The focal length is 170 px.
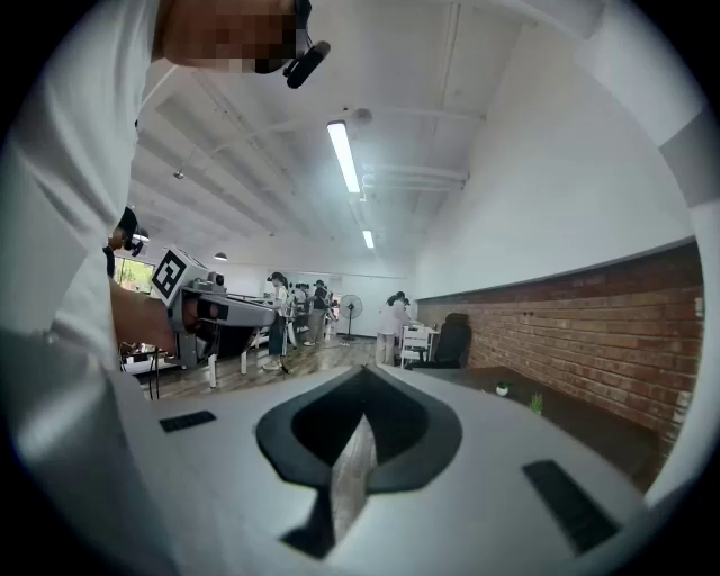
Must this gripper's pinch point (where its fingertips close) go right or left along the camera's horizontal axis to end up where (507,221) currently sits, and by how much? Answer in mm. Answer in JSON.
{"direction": "right", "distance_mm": 1138}

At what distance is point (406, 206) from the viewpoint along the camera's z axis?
324.8cm

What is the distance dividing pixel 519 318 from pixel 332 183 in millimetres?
3536

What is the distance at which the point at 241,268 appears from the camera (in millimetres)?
5374

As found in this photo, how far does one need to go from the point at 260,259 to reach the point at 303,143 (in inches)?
177.66

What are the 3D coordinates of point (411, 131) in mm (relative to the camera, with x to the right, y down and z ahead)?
(579, -1851, 1629)

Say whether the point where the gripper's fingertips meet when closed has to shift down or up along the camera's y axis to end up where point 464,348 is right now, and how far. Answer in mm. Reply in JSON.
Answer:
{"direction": "down", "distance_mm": 742}

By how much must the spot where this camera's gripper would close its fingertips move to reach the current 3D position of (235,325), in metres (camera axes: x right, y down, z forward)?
(-0.175, 0.009, 0.097)

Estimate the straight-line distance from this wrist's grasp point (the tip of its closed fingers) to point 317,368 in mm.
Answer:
3132

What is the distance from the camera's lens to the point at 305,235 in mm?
5488

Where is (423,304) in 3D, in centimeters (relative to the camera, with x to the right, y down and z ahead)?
(169.7, 62.5, 464.9)

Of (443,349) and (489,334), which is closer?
(489,334)

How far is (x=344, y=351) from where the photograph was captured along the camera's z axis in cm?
400.2

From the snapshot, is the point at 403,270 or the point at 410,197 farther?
the point at 403,270

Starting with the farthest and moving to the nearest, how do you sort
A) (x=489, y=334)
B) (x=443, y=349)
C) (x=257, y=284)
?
1. (x=257, y=284)
2. (x=443, y=349)
3. (x=489, y=334)

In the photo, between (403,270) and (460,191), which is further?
(403,270)

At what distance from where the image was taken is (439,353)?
2077mm

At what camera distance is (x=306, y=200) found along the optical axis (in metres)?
3.722

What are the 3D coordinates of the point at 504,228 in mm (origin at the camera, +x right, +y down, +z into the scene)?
(1133, -430, 1105)

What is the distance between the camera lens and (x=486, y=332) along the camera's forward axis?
1.487 metres

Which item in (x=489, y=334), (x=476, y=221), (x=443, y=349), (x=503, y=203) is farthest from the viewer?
(x=443, y=349)

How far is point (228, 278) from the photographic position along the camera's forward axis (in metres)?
5.297

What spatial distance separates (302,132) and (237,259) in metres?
5.348

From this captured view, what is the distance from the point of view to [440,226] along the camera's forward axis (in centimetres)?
293.6

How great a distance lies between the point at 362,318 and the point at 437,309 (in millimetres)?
2570

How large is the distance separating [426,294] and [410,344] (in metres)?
1.641

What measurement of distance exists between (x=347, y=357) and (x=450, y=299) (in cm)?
245.6
